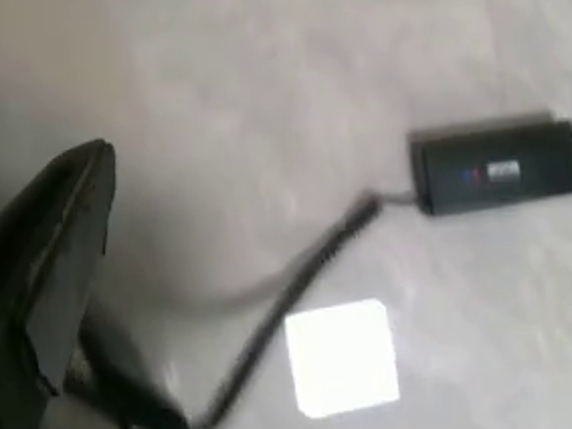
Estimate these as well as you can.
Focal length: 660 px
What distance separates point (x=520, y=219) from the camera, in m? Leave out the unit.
0.80
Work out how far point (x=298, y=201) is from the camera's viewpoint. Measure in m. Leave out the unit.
0.82
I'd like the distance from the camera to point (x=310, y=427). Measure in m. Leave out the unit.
0.82
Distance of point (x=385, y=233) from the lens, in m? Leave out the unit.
0.79
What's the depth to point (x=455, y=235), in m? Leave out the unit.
0.80
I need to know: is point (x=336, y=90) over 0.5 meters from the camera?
Yes.
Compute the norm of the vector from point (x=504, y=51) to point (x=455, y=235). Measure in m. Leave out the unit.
0.25
